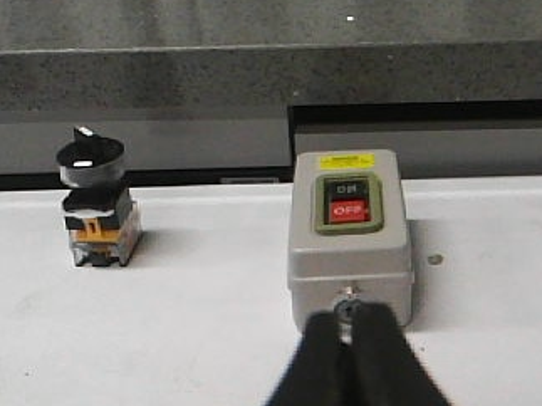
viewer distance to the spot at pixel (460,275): 0.436 m.
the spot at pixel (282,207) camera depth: 0.514 m.
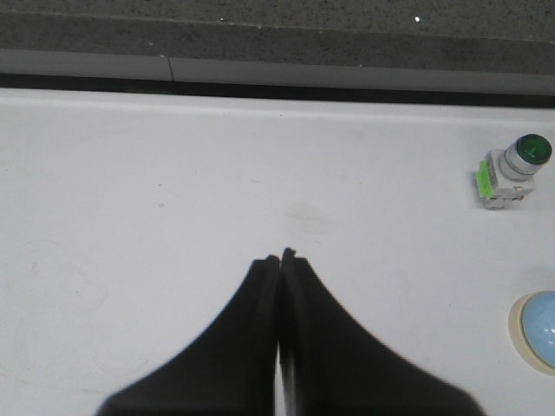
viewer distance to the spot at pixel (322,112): 0.419 m.
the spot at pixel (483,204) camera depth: 0.385 m.
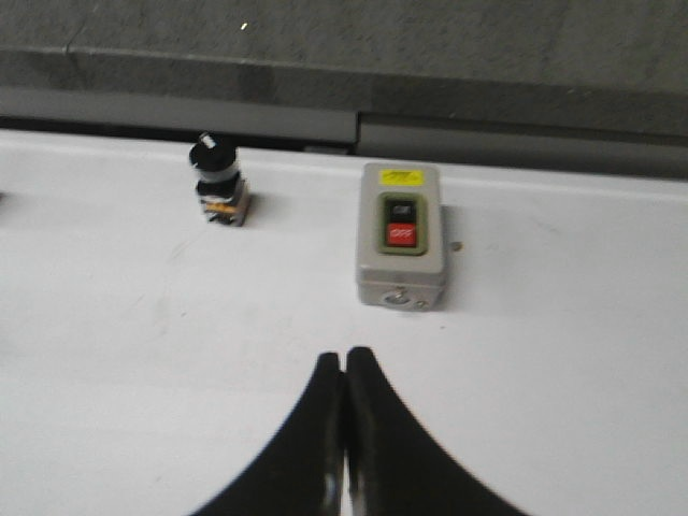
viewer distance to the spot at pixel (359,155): 0.485 m.
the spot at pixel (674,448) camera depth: 0.322 m.
